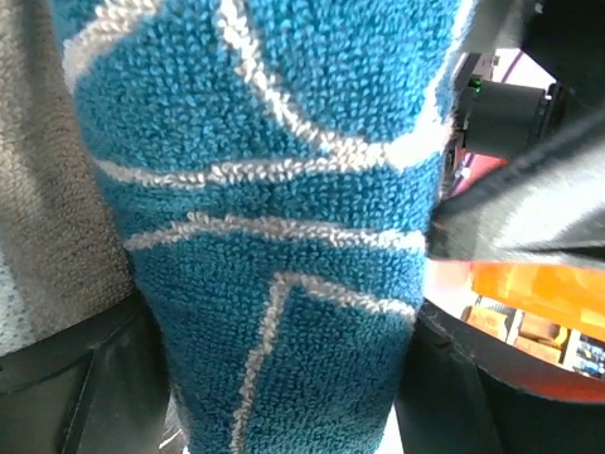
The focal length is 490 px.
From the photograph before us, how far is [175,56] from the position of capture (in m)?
0.063

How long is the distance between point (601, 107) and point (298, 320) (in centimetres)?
6.3

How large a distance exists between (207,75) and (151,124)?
0.45 inches

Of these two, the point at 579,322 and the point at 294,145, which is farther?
the point at 579,322

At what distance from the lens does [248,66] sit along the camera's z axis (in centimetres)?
6.3

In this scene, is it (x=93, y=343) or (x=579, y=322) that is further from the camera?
(x=579, y=322)

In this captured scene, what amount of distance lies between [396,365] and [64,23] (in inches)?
3.44

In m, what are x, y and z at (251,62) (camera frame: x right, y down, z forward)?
(-0.007, -0.021, 0.063)

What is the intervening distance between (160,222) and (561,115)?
1.275ft

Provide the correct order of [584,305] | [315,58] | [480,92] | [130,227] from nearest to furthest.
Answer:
[315,58] → [130,227] → [480,92] → [584,305]

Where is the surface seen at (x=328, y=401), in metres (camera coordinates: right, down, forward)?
(0.005, 0.036, 0.101)

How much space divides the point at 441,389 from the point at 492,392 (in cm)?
2.2

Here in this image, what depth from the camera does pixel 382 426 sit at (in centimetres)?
11.6

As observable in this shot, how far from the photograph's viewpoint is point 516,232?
0.093 m

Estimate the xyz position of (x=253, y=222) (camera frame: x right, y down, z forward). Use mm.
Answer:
(-8, -1, 79)

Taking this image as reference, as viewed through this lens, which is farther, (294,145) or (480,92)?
(480,92)

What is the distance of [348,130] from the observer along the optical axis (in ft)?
0.229

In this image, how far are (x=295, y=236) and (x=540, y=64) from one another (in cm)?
12.9

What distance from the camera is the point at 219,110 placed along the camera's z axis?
6.7 centimetres

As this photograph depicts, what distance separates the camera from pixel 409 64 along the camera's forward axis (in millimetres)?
67

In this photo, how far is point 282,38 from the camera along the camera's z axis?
61 mm

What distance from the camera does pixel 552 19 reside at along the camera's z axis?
0.157m

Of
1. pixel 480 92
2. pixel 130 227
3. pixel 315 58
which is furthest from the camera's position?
pixel 480 92
